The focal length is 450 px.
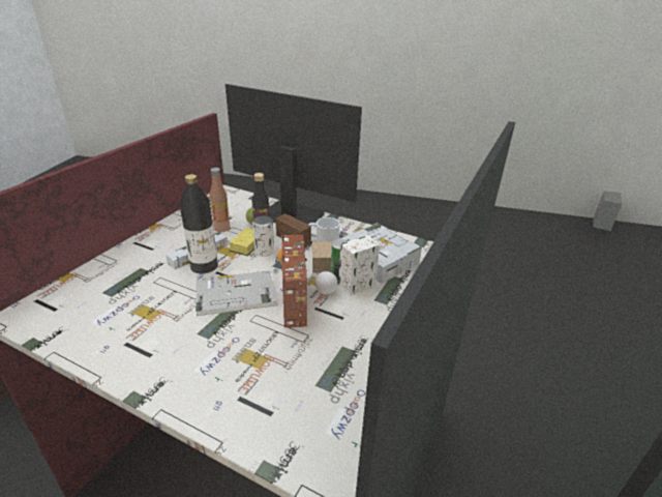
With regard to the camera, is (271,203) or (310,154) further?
(271,203)

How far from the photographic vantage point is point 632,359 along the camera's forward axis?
2.341m

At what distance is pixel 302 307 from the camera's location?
1.188m

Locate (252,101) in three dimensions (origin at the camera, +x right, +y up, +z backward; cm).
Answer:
(-27.5, 51.6, -158.7)

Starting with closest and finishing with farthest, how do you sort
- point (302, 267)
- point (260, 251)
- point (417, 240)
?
point (302, 267) < point (260, 251) < point (417, 240)

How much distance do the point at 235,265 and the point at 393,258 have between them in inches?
20.09

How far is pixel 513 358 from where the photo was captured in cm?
232.4

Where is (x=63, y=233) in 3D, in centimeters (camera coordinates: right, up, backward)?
(-80.4, 4.5, -135.3)

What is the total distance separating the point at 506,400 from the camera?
2.102 m

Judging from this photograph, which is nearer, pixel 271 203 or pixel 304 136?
pixel 304 136

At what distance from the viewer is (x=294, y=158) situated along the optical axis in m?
1.600

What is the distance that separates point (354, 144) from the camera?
1475mm

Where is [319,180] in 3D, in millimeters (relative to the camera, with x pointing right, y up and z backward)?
(-43, 242, -1610)

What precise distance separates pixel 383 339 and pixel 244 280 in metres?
0.886

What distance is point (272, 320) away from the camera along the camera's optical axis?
4.089ft

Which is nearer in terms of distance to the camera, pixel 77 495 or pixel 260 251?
pixel 260 251

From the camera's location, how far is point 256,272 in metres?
1.404

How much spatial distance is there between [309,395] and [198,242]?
59.3 centimetres

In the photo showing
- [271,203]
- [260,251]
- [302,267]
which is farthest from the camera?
[271,203]

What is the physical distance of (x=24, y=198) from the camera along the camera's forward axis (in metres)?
1.221

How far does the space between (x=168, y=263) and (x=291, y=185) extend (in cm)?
51.0

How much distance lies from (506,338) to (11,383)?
2207mm

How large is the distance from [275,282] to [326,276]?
178 millimetres
